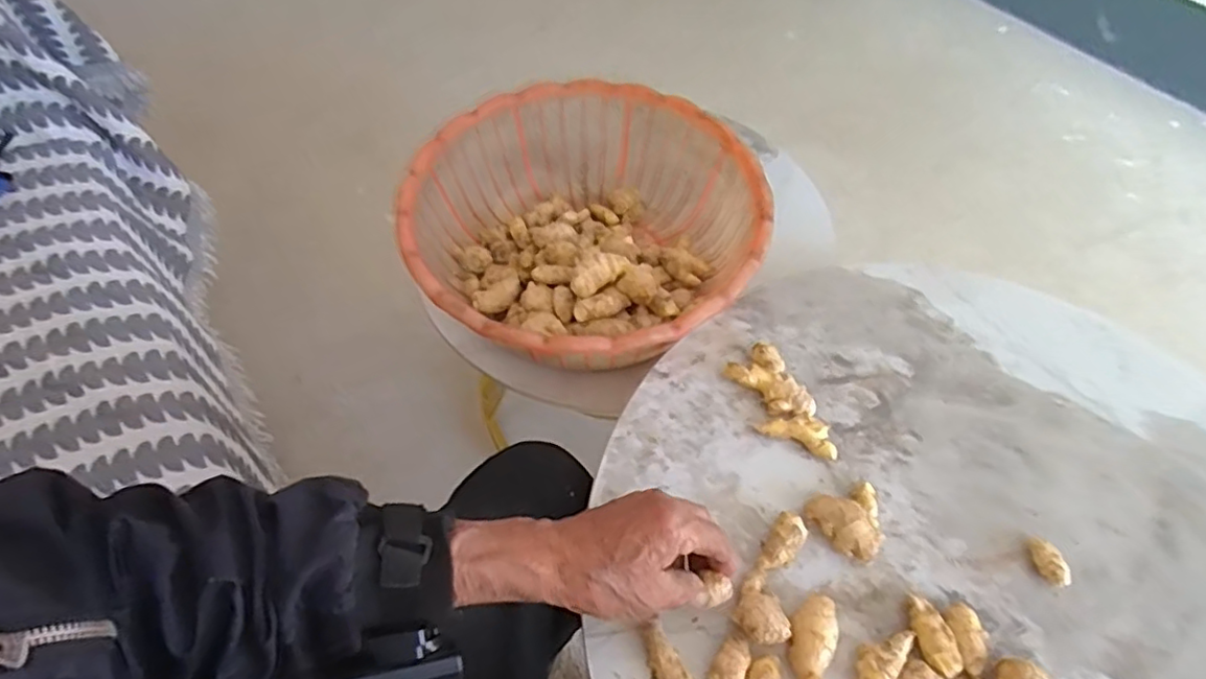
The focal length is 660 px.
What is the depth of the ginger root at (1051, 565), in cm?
47.4
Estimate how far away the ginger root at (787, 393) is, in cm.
54.4
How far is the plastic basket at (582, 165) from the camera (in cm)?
68.3
